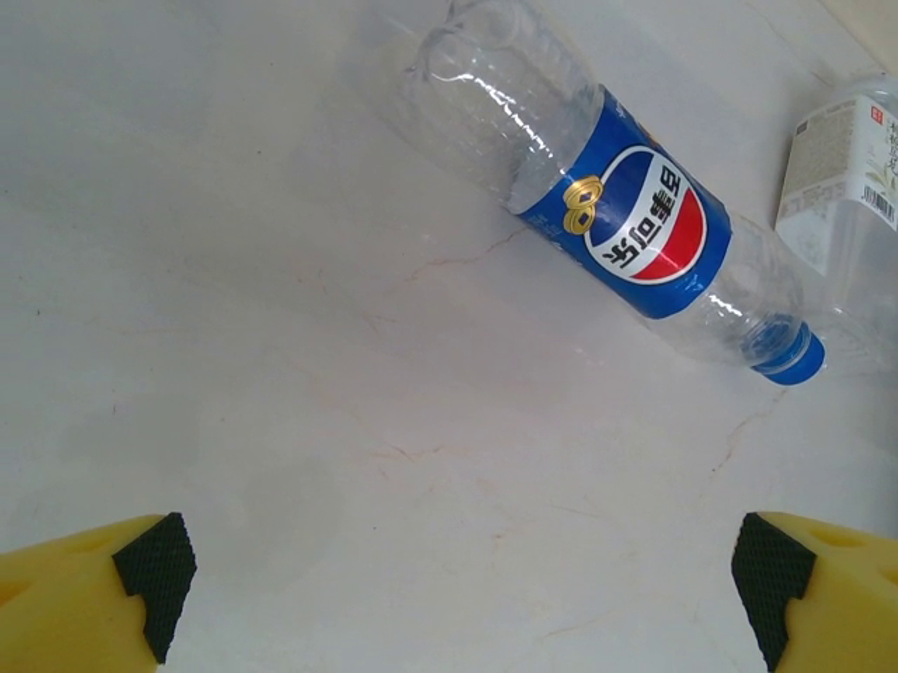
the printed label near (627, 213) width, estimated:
5.2cm
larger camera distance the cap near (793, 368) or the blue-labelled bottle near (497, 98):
the cap
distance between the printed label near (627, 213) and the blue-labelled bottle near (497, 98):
6.2cm
